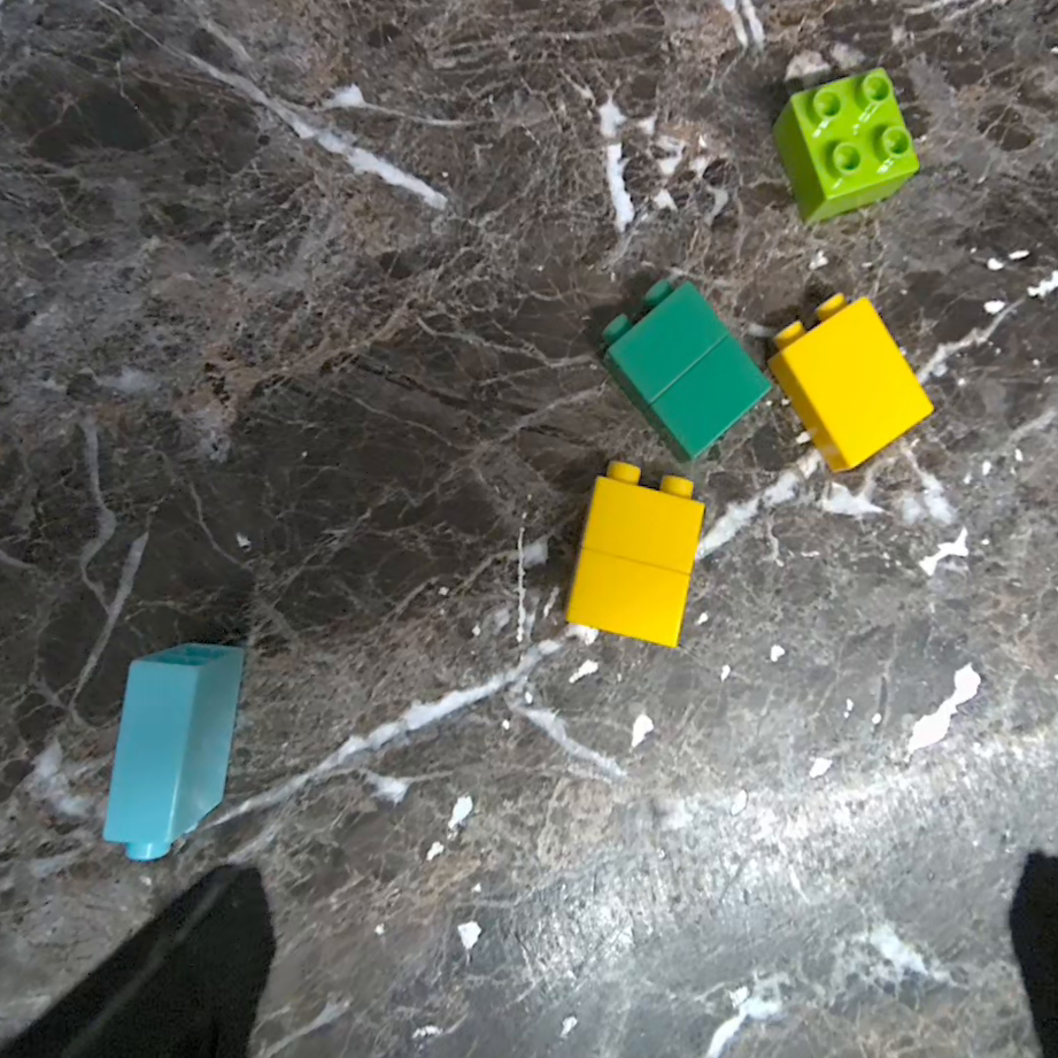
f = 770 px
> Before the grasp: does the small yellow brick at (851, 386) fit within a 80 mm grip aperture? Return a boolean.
true
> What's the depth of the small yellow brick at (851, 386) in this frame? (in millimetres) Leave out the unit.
226
